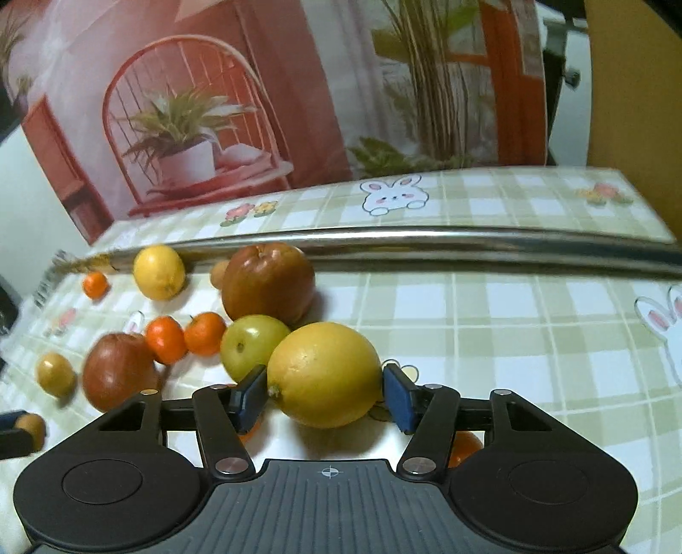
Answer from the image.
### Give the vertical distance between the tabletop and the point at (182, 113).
14.2 cm

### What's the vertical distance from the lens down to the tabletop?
16.5 cm

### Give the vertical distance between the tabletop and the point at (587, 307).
0.0 cm

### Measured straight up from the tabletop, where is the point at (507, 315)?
0.0 cm

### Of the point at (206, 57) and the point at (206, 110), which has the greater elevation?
the point at (206, 57)

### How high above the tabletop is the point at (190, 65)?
22.8 cm

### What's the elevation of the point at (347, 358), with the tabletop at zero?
5.9 cm

